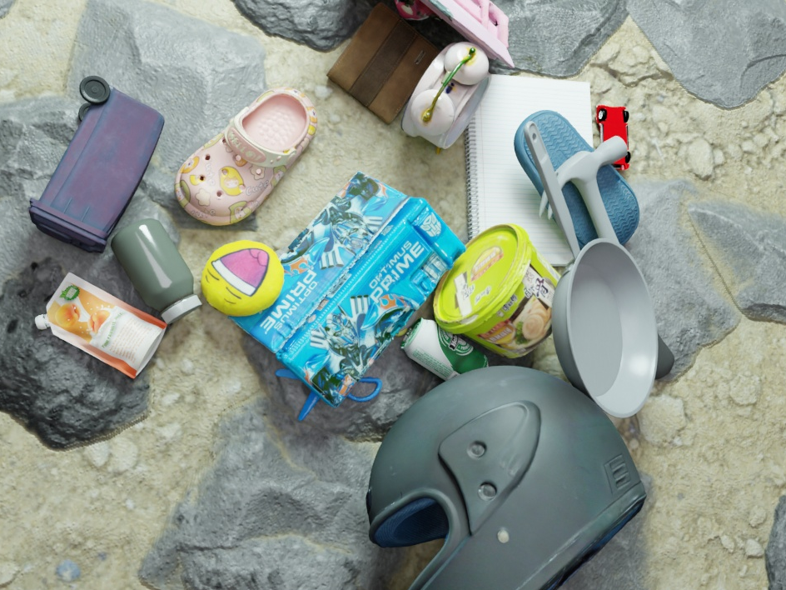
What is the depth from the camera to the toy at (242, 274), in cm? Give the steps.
Opposite edges: (201, 278), (283, 278)
Physical size across the view ≈ 9.2 cm
Apparent size = 283 - 201 = 82 px
Focal length ≈ 760 px
Depth = focal length · physical size / apparent size = 760 · 9.2 / 82 = 85.3 cm
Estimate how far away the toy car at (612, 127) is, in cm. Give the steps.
Opposite edges: (617, 106), (619, 172)
Physical size across the view ≈ 8.6 cm
Apparent size = √((619 - 617)² + (172 - 106)²) = 66 px
Depth = focal length · physical size / apparent size = 760 · 8.6 / 66 = 99.0 cm
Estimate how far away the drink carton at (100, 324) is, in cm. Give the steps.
Opposite edges: (50, 298), (154, 353)
Physical size across the view ≈ 12.7 cm
Apparent size = √((154 - 50)² + (353 - 298)²) = 118 px
Depth = focal length · physical size / apparent size = 760 · 12.7 / 118 = 81.8 cm
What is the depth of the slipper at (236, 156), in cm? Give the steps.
Opposite edges: (190, 215), (307, 98)
Physical size across the view ≈ 18.7 cm
Apparent size = √((307 - 190)² + (215 - 98)²) = 165 px
Depth = focal length · physical size / apparent size = 760 · 18.7 / 165 = 86.1 cm
